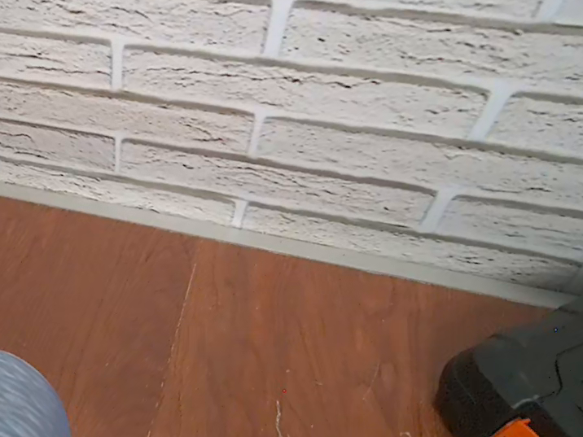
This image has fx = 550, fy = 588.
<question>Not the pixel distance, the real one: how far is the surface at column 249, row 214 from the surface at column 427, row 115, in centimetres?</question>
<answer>Close to 17.7 cm.</answer>
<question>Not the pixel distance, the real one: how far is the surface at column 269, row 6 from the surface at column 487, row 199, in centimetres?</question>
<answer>Close to 25.6 cm.</answer>
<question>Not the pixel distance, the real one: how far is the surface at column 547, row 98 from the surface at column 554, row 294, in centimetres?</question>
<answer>Close to 19.7 cm.</answer>
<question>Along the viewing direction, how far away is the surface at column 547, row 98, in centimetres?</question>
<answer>That's 53.5 cm.</answer>
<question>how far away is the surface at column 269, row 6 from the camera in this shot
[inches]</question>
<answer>Maybe 19.2 in.</answer>
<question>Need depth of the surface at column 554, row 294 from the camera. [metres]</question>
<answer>That's 0.647 m.</answer>
